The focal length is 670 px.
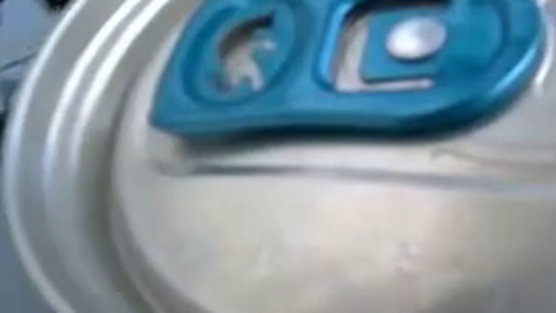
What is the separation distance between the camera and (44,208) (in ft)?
0.249

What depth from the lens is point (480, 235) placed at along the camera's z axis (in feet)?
0.193

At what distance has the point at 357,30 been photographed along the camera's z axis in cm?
7.4

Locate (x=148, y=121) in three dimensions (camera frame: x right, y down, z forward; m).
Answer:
(-0.014, -0.004, 0.083)

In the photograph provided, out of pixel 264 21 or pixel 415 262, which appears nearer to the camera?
pixel 415 262

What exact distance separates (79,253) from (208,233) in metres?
0.013

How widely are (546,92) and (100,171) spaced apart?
0.049m

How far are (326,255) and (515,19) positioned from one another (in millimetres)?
31

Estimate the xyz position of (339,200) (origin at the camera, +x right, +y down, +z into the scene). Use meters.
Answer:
(0.006, 0.004, 0.066)

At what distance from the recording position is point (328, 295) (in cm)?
6.1

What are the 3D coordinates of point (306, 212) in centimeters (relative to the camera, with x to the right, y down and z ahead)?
(0.3, 0.5, 6.6)

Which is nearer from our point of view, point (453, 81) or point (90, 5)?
point (453, 81)

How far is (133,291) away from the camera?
70mm

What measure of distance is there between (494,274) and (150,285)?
0.110 ft

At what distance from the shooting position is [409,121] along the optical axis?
65mm

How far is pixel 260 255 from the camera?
66mm

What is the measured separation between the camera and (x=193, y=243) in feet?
0.228

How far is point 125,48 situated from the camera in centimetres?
9.2

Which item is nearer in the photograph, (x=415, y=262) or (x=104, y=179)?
(x=415, y=262)
